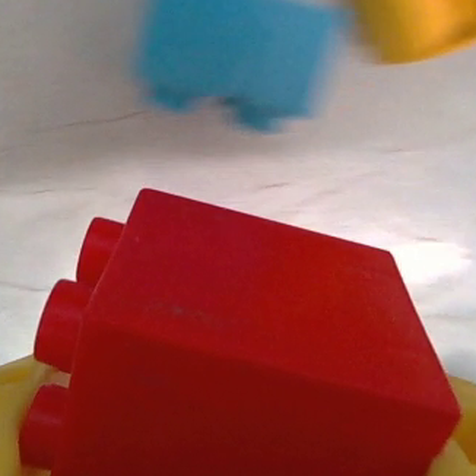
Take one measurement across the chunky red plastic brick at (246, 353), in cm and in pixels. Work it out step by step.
Actual size ≈ 4.5 cm
Edges: (35, 353), (434, 353)
Size in the image = 434 - 35 = 399 px
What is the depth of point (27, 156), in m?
0.13
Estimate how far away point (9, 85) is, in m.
0.12
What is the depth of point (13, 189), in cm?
12.9
